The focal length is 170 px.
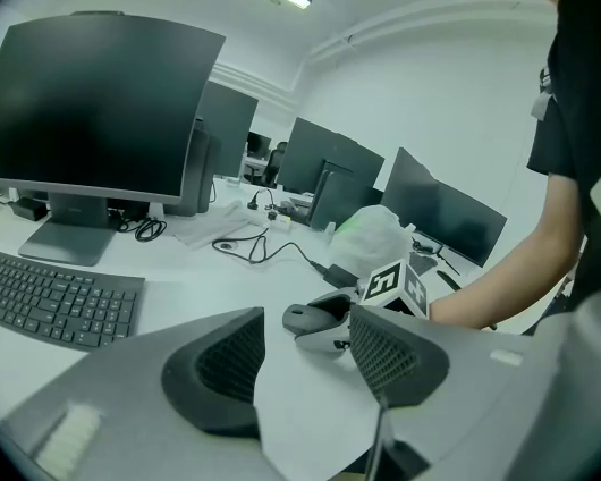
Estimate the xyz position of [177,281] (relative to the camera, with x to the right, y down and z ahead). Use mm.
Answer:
(-226, 80, 280)

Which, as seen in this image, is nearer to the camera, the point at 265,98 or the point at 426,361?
the point at 426,361

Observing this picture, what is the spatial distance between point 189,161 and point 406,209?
2.804ft

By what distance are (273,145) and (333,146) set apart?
2.862 metres

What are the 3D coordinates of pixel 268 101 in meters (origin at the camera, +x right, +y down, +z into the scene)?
(-0.654, -2.612, 2.626)

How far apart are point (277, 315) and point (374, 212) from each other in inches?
15.67

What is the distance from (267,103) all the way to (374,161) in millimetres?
3022

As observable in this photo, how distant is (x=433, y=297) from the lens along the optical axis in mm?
510

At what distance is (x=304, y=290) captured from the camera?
1.247 ft

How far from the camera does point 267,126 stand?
2918 millimetres

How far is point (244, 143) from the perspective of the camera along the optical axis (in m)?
0.592

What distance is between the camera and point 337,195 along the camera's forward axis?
2.124 feet

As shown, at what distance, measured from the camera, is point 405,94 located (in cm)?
119.3

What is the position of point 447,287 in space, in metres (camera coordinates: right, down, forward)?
(0.651, 0.228, 0.611)

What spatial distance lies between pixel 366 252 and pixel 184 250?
0.455 metres

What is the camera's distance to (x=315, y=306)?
31.4cm

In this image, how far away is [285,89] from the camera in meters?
2.254

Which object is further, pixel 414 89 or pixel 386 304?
pixel 414 89

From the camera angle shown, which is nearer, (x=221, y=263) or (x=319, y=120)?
(x=221, y=263)

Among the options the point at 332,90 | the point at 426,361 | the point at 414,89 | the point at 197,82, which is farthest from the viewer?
the point at 332,90

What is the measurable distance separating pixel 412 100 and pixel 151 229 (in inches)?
83.76

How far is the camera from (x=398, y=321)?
69 mm

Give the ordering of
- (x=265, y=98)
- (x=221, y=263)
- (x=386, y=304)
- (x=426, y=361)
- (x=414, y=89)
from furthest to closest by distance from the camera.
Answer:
(x=265, y=98)
(x=414, y=89)
(x=221, y=263)
(x=386, y=304)
(x=426, y=361)
